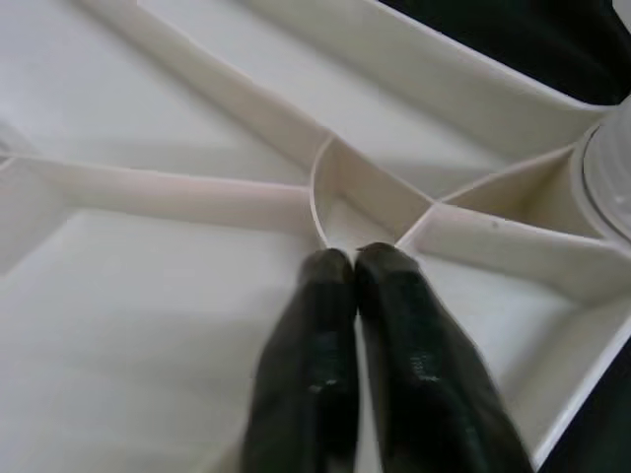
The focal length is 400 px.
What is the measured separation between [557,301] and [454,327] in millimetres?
70

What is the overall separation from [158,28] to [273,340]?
0.17m

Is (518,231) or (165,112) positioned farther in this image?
(165,112)

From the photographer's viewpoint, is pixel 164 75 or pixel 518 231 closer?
pixel 518 231

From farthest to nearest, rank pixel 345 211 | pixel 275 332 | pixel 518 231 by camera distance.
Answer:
1. pixel 345 211
2. pixel 518 231
3. pixel 275 332

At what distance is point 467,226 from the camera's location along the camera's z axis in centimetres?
11.2

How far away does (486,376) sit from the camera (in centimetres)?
6.8

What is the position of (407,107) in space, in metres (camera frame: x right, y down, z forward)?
(0.037, -0.053, 0.166)

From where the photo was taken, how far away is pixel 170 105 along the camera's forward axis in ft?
0.54

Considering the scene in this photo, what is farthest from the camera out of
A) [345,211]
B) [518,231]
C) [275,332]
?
[345,211]

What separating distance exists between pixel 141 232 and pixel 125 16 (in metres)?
0.11

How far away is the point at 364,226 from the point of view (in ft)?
0.46

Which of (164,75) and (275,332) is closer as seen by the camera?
(275,332)

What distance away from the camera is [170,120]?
0.16 meters

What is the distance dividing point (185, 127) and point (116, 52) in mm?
67

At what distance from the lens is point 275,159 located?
16.5 cm

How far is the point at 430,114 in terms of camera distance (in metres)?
0.16

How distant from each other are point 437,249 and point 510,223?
2.5 cm

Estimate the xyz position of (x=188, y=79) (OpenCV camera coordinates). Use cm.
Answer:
(-5.5, -6.6, 16.9)

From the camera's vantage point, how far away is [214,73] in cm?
16.8

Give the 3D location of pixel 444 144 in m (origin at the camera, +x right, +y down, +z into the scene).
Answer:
(0.050, -0.036, 0.160)

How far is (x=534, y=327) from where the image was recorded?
117 millimetres

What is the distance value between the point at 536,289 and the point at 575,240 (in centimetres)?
2.6
